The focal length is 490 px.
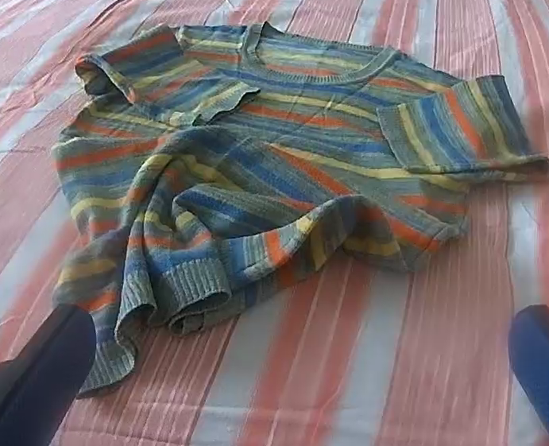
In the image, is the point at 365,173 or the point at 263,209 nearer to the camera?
the point at 263,209

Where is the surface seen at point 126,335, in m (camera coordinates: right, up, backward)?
(-0.094, -0.072, -0.297)

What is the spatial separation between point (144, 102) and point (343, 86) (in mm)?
210

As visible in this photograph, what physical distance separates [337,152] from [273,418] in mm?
248

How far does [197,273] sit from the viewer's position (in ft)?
1.020

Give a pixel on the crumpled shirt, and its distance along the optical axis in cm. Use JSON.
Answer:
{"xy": [261, 170], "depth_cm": 39.8}

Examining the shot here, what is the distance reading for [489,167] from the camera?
0.403m

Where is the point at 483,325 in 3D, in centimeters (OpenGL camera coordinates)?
(14.8, -7.6, -32.3)

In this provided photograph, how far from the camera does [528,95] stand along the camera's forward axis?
48.5 centimetres

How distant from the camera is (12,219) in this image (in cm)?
38.0

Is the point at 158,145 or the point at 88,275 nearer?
the point at 88,275

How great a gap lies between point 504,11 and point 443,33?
13.7cm

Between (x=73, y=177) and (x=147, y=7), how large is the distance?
1.177 ft

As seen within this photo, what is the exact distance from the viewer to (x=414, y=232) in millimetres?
352

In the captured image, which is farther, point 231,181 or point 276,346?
point 231,181

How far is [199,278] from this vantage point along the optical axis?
30.9 cm

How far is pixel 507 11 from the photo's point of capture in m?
0.621

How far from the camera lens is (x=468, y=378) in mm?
298
